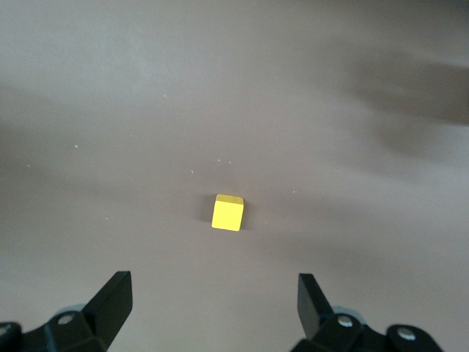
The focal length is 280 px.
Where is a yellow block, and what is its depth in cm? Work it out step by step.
Pixel: (229, 208)
Opposite edges: (214, 210), (242, 214)
Size in the image = √((242 − 214)² + (214 − 210)²) = 28 px
Actual size ≈ 4.8 cm
Distance = focal length × actual size / size in the image = 280 × 4.8 / 28 = 48.0 cm
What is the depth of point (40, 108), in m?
0.503
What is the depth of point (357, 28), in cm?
46.8
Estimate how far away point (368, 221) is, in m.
0.536
